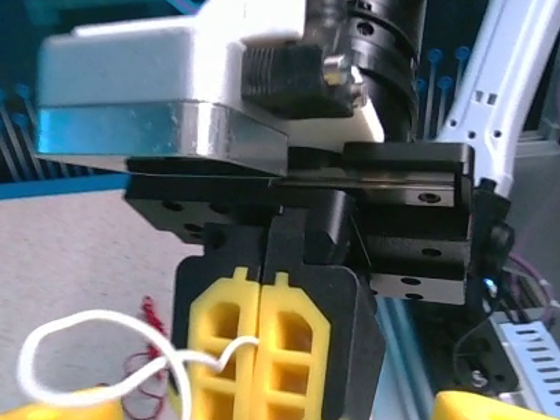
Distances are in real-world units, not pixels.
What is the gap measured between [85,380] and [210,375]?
376 millimetres

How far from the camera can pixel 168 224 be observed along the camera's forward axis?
0.17 m

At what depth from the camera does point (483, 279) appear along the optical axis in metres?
0.43

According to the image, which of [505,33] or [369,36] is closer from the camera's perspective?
[369,36]

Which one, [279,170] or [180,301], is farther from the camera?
[180,301]

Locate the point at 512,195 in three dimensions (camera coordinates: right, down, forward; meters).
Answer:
(0.280, -0.017, 0.648)

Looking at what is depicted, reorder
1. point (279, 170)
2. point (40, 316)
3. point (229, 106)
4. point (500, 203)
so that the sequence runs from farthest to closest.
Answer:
point (40, 316), point (500, 203), point (279, 170), point (229, 106)

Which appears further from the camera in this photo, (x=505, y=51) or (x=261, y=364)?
(x=505, y=51)

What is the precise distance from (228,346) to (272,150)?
0.06m

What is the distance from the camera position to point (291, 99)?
0.316 ft

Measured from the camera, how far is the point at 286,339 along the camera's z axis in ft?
0.46

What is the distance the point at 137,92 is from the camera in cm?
9.1

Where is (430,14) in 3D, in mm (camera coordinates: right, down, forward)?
(181, -236, 653)

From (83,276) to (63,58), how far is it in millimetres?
526

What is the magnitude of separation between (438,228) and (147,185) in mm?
85

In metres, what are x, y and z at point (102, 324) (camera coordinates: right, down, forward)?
(-0.176, 0.113, 0.521)

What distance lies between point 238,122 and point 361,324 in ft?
0.22

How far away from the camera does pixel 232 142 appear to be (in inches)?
3.74

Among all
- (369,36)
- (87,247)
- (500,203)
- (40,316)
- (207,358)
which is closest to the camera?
(207,358)

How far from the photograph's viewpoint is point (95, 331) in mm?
515

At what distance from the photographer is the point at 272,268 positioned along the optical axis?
13.9 cm

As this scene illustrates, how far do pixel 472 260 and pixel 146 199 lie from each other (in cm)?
31.4

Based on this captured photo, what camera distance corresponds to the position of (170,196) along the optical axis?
15.5 cm
